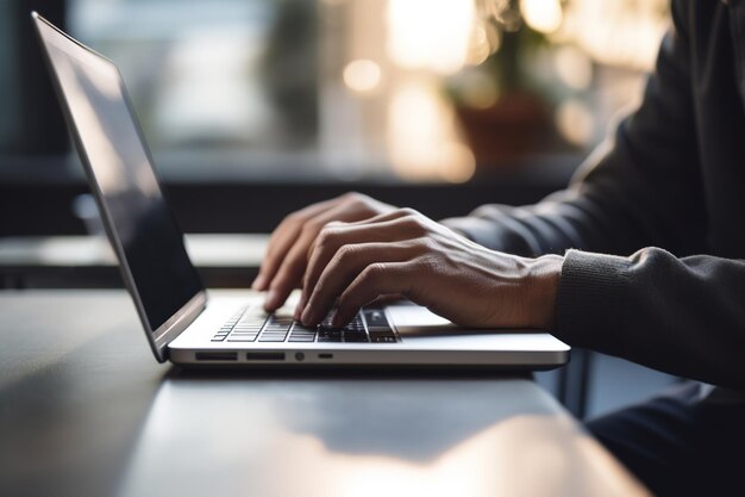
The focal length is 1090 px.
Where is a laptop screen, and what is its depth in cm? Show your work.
Position in the image: (123, 179)
Edge pixels: (42, 22), (175, 312)
Apparent span = √((175 − 42)² + (312 − 22)²) = 319 px
Actual span ≈ 19.2 cm
Depth = focal length × actual span ÷ apparent span = 1090 × 19.2 ÷ 319 = 65.6 cm
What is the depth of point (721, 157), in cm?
81.8
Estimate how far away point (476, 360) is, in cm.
58.3
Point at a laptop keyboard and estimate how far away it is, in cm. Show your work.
Position in the image: (300, 334)
Edge pixels: (219, 329), (393, 331)
Apparent span = √((393 − 219)² + (331 − 329)²) = 174 px
Actual span ≈ 10.3 cm
Depth = focal length × actual span ÷ apparent span = 1090 × 10.3 ÷ 174 = 64.5 cm
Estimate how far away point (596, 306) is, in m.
0.616
